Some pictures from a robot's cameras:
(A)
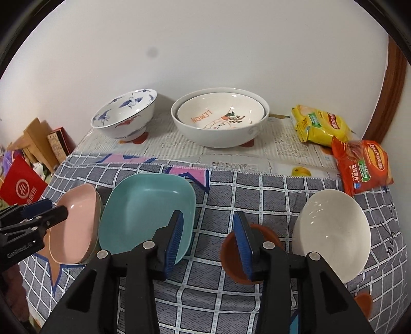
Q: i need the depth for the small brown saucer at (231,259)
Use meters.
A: 0.160 meters
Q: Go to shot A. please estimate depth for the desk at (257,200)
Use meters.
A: 0.225 meters
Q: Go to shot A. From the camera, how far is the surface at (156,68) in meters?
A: 0.325 meters
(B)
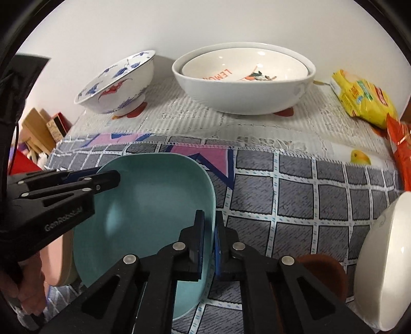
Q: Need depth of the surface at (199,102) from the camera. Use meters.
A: 0.183 meters
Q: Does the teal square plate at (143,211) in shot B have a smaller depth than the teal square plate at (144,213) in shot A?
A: yes
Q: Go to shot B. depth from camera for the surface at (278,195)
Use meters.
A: 0.128 meters
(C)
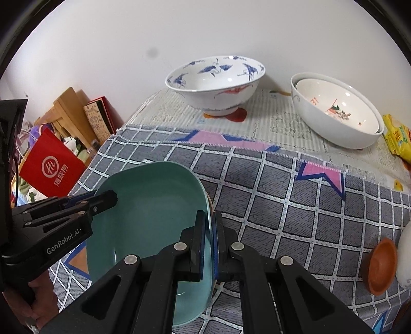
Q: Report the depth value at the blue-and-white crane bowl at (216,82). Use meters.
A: 0.310 meters
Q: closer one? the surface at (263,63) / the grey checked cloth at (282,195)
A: the grey checked cloth at (282,195)
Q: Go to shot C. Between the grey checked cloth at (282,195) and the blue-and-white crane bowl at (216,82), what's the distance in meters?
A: 0.277 meters
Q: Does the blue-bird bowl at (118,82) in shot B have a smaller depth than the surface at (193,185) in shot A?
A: yes
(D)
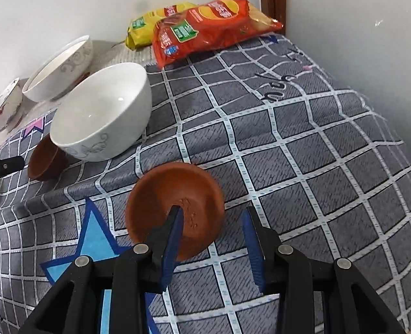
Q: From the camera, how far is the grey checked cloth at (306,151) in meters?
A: 0.160 meters
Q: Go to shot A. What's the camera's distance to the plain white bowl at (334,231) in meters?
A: 0.157 meters
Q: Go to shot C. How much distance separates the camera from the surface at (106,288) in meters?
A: 0.044 meters
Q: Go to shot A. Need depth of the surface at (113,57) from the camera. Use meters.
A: 0.290 meters
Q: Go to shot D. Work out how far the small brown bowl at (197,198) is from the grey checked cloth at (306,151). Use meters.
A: 0.103 meters
